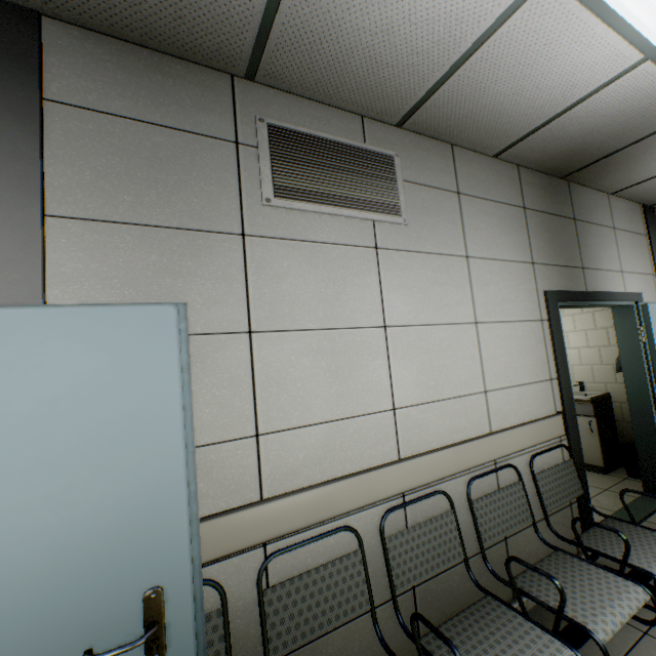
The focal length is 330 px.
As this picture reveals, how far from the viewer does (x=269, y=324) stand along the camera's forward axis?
1634 mm

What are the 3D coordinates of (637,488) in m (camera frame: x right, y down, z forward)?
(3.51, 1.82, 3.72)

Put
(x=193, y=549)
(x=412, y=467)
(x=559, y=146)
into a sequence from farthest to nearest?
(x=559, y=146) > (x=412, y=467) > (x=193, y=549)

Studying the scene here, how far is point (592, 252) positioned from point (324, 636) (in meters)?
3.89

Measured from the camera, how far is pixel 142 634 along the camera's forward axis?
108 cm

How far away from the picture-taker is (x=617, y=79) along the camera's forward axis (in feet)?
6.49

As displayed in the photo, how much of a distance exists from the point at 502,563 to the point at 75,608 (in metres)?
2.36

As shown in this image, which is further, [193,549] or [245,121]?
[245,121]

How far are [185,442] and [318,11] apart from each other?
1.87m

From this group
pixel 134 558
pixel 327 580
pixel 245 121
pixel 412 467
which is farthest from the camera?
pixel 412 467

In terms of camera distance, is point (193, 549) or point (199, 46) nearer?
point (193, 549)

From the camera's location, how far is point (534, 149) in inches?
103

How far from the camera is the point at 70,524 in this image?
1.04 m

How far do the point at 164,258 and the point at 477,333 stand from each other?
203cm

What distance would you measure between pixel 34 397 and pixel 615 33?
302 cm

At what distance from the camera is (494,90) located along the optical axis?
6.46 feet

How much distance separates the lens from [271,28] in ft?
4.88

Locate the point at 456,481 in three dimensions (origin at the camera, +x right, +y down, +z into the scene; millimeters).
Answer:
(813, 968, 2072)

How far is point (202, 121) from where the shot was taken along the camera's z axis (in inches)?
63.3

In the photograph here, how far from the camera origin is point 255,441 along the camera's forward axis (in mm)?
1531

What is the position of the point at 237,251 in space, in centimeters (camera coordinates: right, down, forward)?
(-44, -37, 161)

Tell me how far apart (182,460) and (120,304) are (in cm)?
60

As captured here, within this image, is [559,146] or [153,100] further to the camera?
[559,146]
